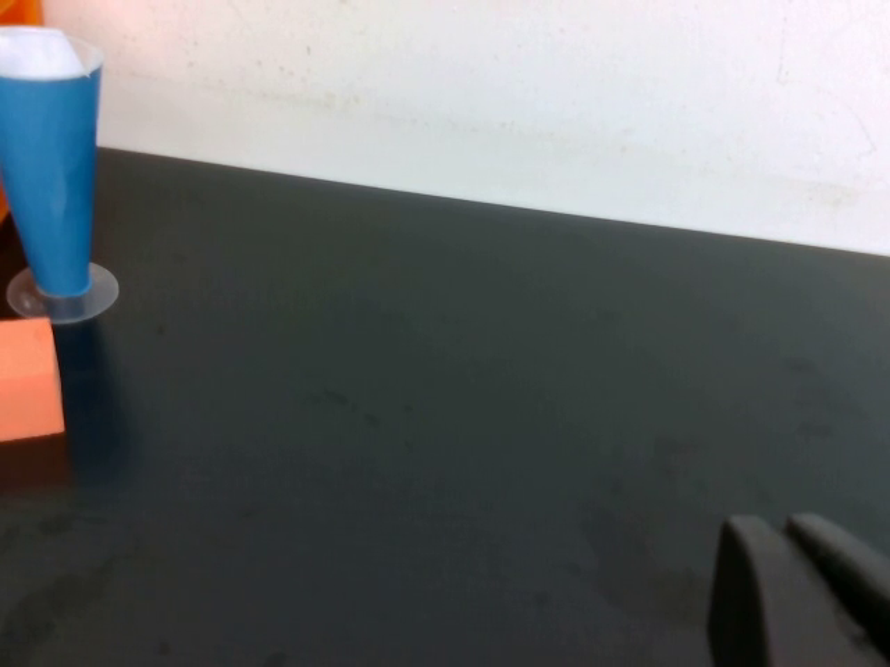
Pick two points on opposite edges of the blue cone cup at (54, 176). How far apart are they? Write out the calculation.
Actual span ≈ 14.1 cm
Edge pixels: (46, 30), (63, 321)
Span in pixels = √((63 − 46)² + (321 − 30)²) = 291 px
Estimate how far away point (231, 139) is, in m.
0.57
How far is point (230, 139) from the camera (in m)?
0.57
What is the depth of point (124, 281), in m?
0.47
